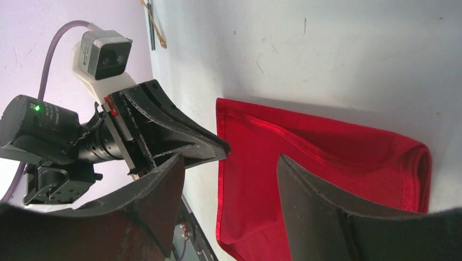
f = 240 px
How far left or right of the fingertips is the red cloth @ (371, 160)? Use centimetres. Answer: 8.5 to the right
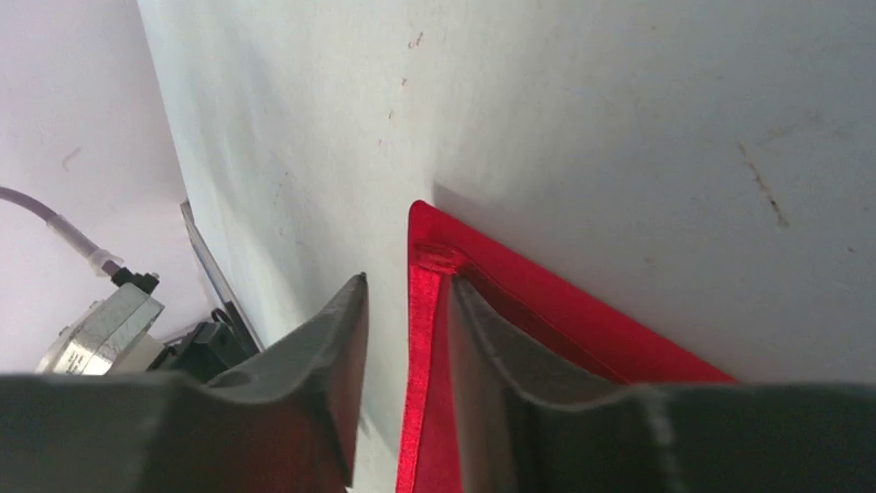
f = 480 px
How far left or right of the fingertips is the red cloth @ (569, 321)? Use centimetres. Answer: 4.1 to the right
